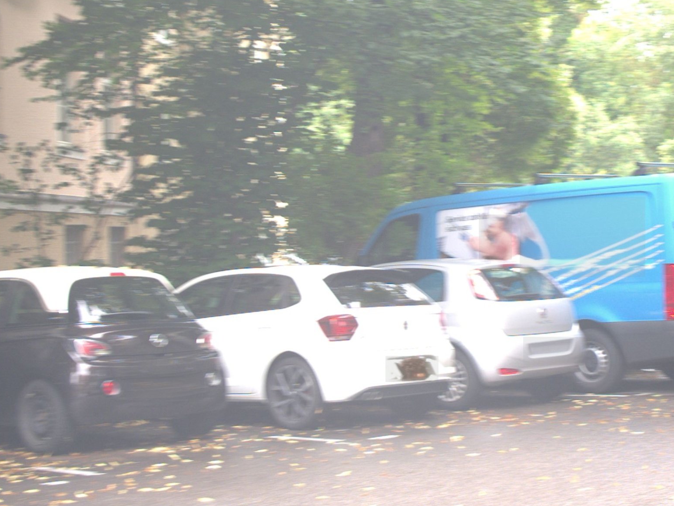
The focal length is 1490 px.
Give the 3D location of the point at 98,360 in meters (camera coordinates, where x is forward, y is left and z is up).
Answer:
(11.28, 1.80, -0.81)

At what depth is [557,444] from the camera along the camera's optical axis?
11.7m

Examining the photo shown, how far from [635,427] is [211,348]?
12.5 feet

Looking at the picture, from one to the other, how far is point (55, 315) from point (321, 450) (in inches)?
92.2

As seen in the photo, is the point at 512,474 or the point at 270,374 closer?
the point at 512,474

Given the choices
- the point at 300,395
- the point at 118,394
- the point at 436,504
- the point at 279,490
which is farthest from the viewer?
the point at 300,395

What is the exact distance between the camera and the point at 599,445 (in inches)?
460

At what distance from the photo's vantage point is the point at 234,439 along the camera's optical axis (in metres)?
12.3

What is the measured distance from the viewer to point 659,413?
14.1m

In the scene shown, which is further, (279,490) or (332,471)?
(332,471)

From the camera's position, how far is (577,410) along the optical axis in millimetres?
14241

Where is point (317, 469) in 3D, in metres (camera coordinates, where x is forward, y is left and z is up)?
(10.35, 0.14, -1.49)

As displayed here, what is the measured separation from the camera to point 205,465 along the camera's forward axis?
1093cm

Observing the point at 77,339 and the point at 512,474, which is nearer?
the point at 512,474

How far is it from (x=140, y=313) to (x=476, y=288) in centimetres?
416

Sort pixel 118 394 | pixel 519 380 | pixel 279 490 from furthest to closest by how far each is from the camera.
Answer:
pixel 519 380 → pixel 118 394 → pixel 279 490

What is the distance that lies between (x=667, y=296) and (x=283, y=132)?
6.74 m

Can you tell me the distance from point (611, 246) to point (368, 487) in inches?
277

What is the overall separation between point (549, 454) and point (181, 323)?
3054mm

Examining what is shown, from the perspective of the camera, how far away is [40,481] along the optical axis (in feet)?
32.7

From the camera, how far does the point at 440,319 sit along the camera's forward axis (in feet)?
43.7

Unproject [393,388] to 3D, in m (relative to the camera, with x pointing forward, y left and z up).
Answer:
(12.72, -0.48, -1.15)

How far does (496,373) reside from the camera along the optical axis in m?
14.1
